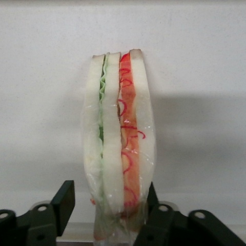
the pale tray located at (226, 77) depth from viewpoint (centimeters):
19.1
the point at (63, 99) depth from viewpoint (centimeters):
20.2
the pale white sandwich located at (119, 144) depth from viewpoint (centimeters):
12.8
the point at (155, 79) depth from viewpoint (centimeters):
19.3
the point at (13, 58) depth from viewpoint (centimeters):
19.2
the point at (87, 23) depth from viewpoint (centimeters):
18.1
